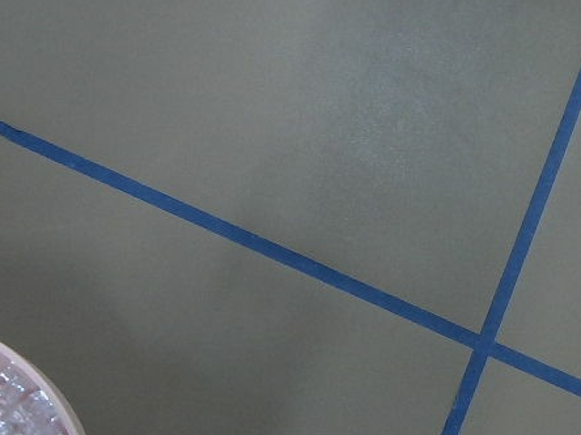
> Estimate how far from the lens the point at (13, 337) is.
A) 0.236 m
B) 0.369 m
B
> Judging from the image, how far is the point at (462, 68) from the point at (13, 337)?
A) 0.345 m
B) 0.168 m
A
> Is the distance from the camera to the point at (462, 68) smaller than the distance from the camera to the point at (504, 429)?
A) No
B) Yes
A
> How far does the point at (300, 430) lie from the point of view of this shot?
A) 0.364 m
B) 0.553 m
A
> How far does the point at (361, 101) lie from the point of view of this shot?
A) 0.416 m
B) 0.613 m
A
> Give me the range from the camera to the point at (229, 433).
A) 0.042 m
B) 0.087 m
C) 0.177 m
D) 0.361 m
D
